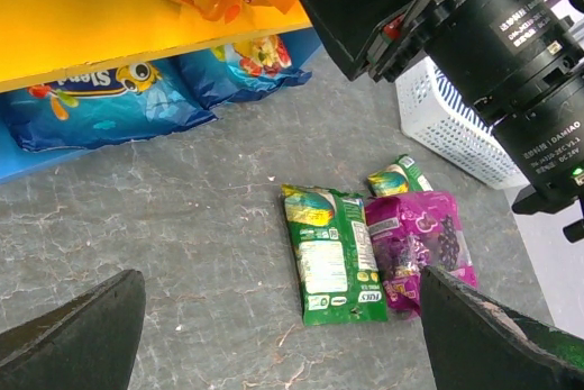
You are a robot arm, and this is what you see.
On which side, left or right, of the fingers is the green bag at (343,297)? Reply in plain English.
To bring the tool in line with the green bag at (343,297), nudge it right.

State whether the yellow board at (28,16) appears left or right of the gripper. Reply in plain English.
Aligning the TCP with the yellow board at (28,16) requires a shift to the left.

The yellow board at (28,16) — depth? Use cm. Reply in plain English.
Relative to the camera, the yellow board at (28,16) sits at a depth of 30.4 centimetres.

How far forward, along the gripper's axis, is the green bag at (343,297) from the tips of the jaws? Use cm. Reply in plain English.
In the pointing direction, the distance still to close between the jaws and the green bag at (343,297) is 19.9 centimetres.

